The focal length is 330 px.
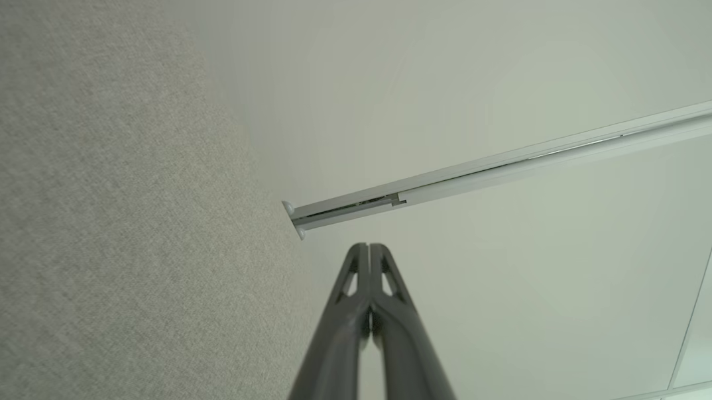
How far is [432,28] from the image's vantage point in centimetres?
60.1

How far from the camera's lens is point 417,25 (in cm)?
60.1

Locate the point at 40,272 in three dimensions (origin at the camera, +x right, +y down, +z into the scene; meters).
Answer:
(-0.131, 0.030, 0.136)

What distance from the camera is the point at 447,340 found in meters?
0.952

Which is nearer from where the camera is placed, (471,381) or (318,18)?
(318,18)

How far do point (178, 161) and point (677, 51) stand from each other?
0.849 metres

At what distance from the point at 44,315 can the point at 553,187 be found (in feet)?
2.722

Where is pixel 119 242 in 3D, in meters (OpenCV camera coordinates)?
(-0.124, 0.022, 0.176)

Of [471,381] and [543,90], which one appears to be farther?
[471,381]

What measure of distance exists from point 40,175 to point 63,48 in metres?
0.079

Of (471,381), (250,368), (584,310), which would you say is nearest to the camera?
(250,368)

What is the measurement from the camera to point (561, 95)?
2.085 feet

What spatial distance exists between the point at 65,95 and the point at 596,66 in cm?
77.0

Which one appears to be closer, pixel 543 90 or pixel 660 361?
pixel 543 90

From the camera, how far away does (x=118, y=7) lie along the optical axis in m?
0.241

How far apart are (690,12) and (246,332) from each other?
87.3 cm

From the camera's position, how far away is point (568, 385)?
1.020 meters

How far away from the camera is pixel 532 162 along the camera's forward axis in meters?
0.699

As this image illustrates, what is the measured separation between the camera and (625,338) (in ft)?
2.993

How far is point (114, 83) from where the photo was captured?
0.210 metres

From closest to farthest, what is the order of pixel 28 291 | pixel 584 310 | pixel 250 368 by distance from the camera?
pixel 28 291
pixel 250 368
pixel 584 310

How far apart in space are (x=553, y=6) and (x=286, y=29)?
47.3cm

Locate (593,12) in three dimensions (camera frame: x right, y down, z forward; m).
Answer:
(0.420, -0.335, 0.568)
